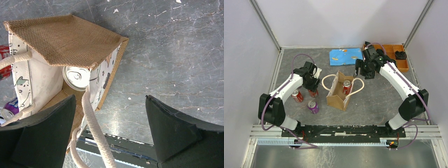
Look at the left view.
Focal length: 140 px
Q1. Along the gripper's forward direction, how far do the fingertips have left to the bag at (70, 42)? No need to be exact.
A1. roughly 11 cm

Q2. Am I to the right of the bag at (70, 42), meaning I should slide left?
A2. yes

